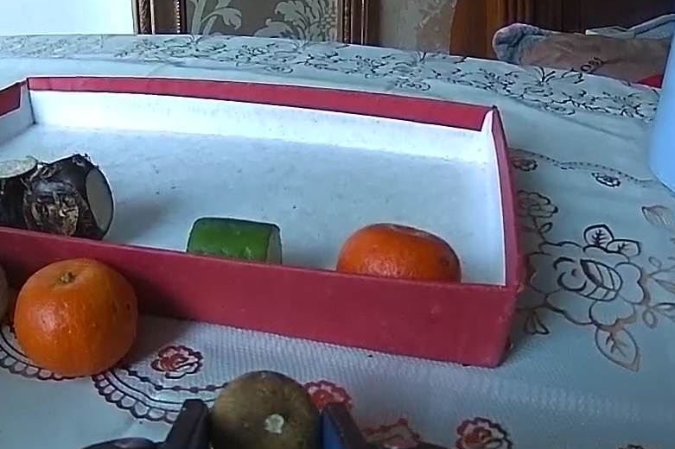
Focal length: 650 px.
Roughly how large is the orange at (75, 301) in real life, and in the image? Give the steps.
Physical size ≈ 4.0 cm
Edges: (75, 259), (75, 376)
Size in the image = 376 - 259 = 117 px
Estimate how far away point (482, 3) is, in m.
1.12
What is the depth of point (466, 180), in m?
0.34
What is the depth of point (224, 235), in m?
0.23
